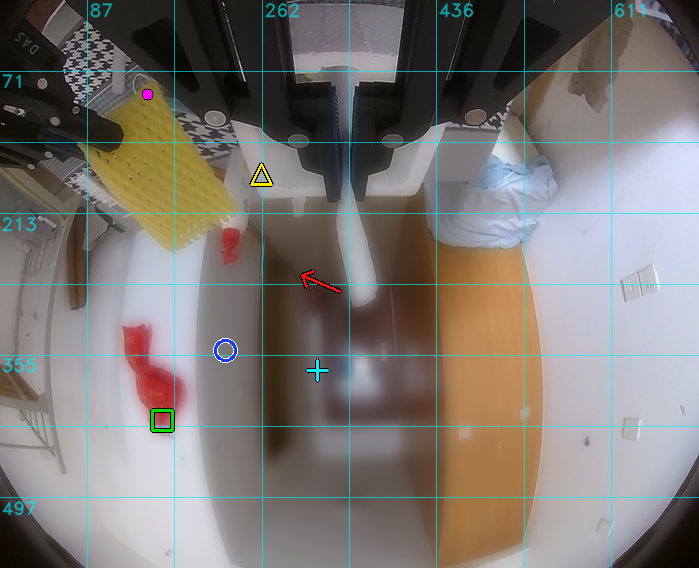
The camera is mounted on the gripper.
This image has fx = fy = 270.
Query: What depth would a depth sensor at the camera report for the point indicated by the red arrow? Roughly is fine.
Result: 3.4 m
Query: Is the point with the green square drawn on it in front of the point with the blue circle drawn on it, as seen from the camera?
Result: yep
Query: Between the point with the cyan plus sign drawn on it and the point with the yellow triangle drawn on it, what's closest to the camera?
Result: the point with the yellow triangle drawn on it
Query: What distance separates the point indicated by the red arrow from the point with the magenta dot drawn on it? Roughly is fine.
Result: 3.4 m
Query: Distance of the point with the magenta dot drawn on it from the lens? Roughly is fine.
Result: 0.1 m
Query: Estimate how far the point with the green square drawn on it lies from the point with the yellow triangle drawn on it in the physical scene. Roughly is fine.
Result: 1.6 m
